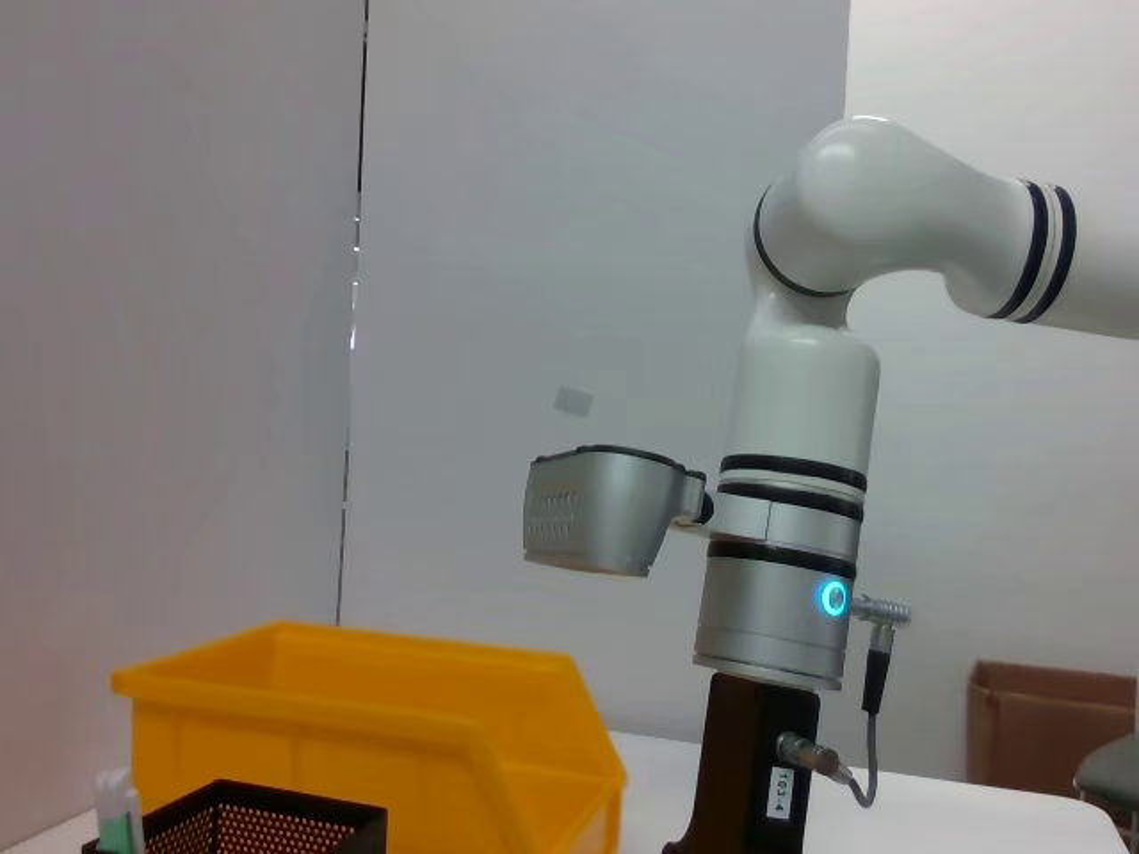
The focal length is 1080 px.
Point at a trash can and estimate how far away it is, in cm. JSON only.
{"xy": [355, 710], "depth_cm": 46.9}
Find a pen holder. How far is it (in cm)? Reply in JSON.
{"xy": [248, 821], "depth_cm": 40.0}
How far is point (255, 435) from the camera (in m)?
0.807
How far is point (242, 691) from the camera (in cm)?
48.7
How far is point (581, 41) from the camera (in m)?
0.885
